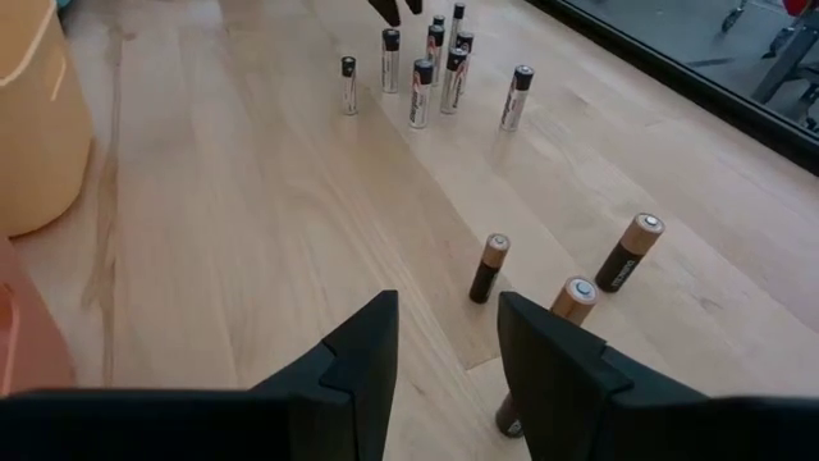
If I tell someone to run a cable straight from the camera to one object, which needs more cable, the smallest battery seen at [348, 62] or the small copper-topped dark battery seen at [495, 249]?
The smallest battery
Suppose you list the objects from nearest to farthest relative to the camera. Is the small copper-topped dark battery seen at [495, 249] listed later than the smallest battery seen at [348, 62]?
No
Which would a vertical shutter slit moving right-to-left across the frame expose first, the small copper-topped dark battery seen at [495, 249] or the smallest battery seen at [348, 62]?
The small copper-topped dark battery
